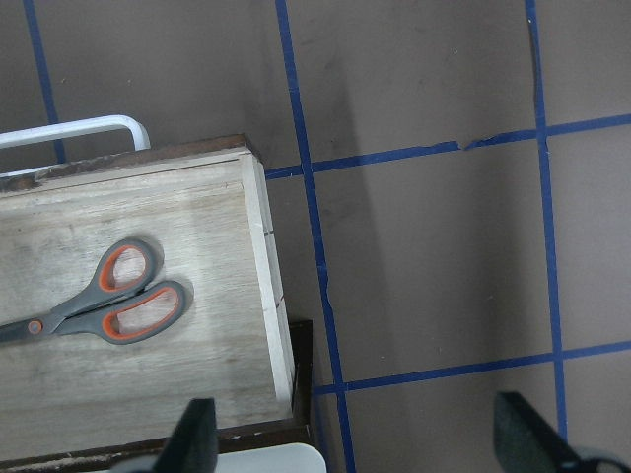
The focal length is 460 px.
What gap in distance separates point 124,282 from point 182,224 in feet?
0.216

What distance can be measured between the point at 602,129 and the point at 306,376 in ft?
1.254

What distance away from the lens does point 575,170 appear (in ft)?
1.523

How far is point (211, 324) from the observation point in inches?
14.32

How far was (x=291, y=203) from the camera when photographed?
0.469m

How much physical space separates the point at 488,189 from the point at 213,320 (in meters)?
0.300

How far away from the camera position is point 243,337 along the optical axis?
1.194 ft

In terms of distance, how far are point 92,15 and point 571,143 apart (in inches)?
19.38

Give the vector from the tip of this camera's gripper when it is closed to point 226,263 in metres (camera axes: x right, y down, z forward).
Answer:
(-0.086, -0.036, 0.203)

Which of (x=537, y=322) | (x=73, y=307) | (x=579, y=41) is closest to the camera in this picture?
(x=73, y=307)

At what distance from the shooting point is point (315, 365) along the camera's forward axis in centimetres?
49.3

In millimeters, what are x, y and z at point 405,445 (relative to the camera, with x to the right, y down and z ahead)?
(94, 237, 507)

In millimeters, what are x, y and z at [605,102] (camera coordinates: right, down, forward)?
(285, -131, 455)

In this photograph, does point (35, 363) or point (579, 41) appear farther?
point (579, 41)

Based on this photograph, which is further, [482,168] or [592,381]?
[592,381]

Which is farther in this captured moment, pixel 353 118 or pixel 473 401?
pixel 473 401

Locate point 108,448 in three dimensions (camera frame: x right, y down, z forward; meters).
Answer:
(-0.136, 0.138, 0.291)

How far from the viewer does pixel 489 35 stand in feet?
1.462

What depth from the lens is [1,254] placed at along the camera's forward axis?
36.7 centimetres

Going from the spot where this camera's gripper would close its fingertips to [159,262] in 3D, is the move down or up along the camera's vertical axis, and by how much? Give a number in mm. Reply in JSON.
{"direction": "up", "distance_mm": 37}

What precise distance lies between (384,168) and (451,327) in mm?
184

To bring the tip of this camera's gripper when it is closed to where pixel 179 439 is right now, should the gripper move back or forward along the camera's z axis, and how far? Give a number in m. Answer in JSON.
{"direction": "back", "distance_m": 0.042}

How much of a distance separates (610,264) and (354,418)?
0.319m

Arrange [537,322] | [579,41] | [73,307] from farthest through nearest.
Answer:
[537,322] → [579,41] → [73,307]

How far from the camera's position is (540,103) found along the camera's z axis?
45.5 cm

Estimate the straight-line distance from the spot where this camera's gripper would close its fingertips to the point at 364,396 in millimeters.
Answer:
361

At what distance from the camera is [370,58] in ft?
1.472
